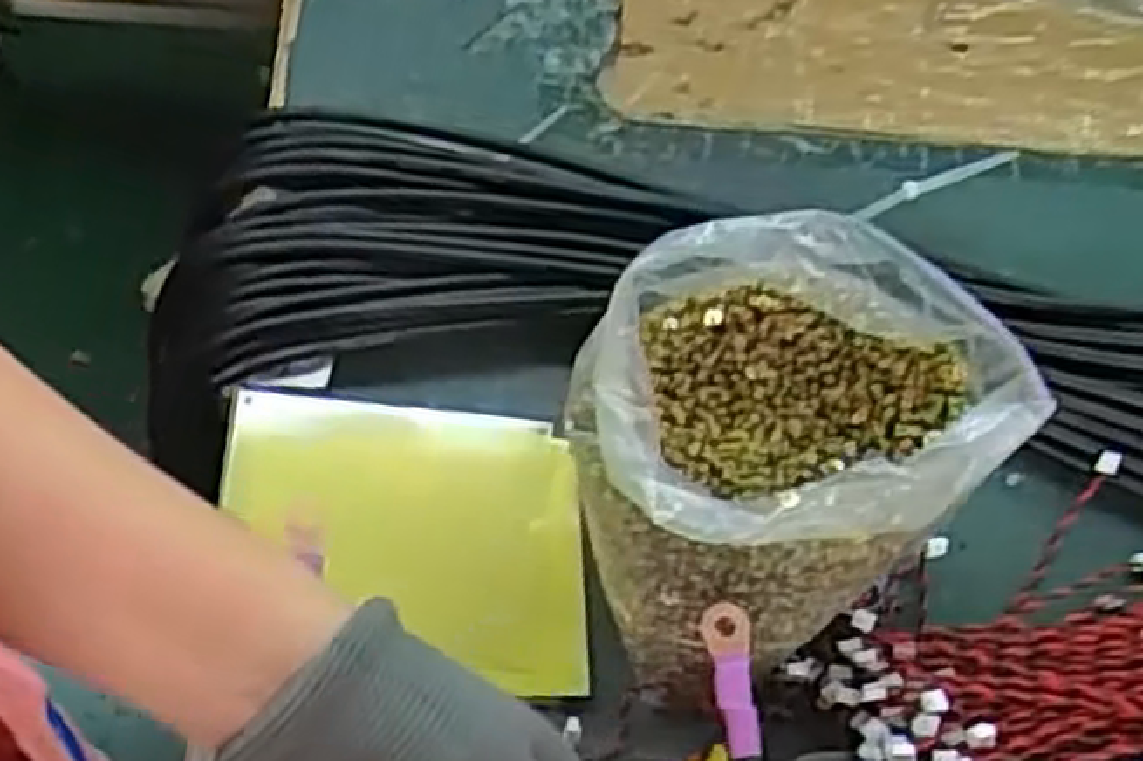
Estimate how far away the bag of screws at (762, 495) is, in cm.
57.1
